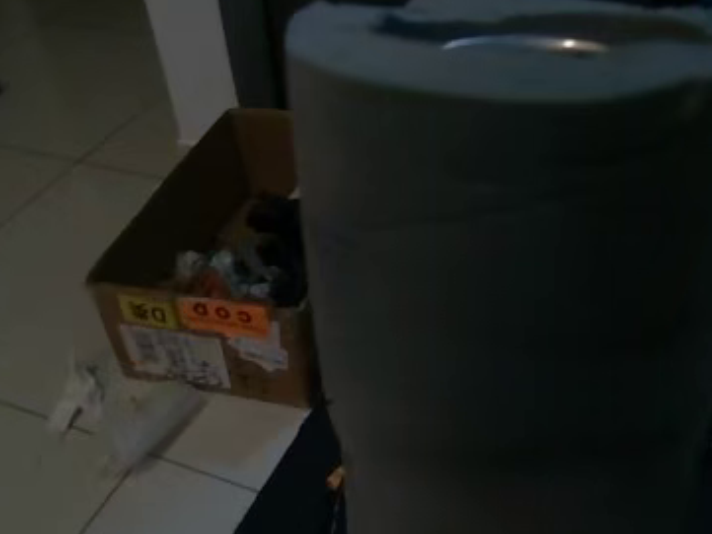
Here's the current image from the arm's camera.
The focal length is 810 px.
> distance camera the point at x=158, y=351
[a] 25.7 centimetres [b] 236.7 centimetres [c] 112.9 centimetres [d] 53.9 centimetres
[c]
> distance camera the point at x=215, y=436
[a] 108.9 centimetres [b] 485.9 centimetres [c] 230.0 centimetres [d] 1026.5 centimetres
[a]
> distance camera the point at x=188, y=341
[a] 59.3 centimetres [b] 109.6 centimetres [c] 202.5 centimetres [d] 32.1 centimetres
[b]
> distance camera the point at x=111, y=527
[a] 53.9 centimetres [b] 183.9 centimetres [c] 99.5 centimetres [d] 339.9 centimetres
[c]
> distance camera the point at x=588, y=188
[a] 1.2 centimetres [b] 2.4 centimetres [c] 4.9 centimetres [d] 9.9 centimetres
[c]
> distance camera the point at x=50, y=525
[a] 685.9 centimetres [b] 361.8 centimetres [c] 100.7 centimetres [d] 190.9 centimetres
[c]
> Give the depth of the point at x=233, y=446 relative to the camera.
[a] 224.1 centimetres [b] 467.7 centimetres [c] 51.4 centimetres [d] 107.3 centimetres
[d]
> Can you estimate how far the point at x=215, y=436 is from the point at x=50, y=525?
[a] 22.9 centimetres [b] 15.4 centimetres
[a]
